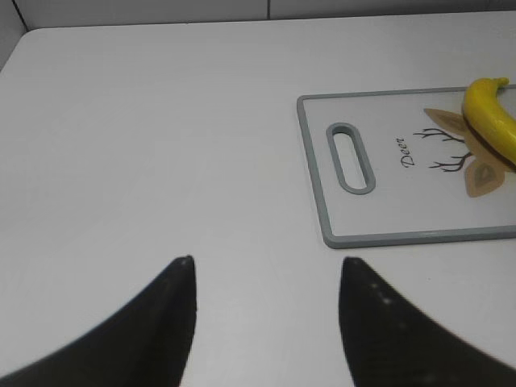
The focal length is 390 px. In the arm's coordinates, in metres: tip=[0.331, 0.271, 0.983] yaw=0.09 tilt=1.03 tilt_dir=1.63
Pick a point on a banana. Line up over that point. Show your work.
Banana: pixel (489, 120)
Spot straight below the gripper: below the image
Offset right in the image ≈ 0.263 m
Offset up in the image ≈ 0.286 m
Image right, in the arm's axes = (cos(yaw), sin(yaw)) = (cos(0.09), sin(0.09)) = (0.996, 0.090)
Image up, in the arm's axes = (-sin(yaw), cos(yaw)) = (-0.090, 0.996)
Move = offset right * image right + offset up * image up = 0.263 * (0.996, 0.090) + 0.286 * (-0.090, 0.996) = (0.236, 0.309) m
Goal = tip + move = (0.331, 0.271) + (0.236, 0.309) = (0.567, 0.580) m
Distance to move = sqrt(0.236^2 + 0.309^2) = 0.389 m
Lined up before moving (within 0.02 m)? 0.389 >= 0.02, so no
